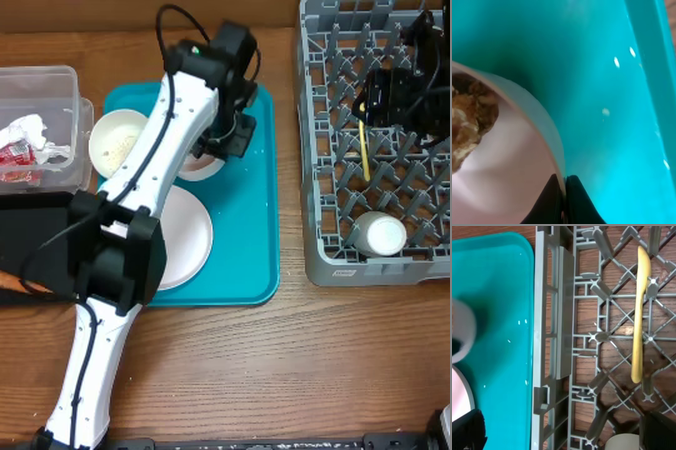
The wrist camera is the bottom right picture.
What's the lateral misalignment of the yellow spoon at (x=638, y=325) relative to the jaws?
right by 8.5 cm
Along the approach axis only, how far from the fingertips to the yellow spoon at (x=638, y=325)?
around 16.2 cm
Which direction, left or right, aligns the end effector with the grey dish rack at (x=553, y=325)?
left
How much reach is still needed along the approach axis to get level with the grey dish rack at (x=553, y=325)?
around 16.7 cm
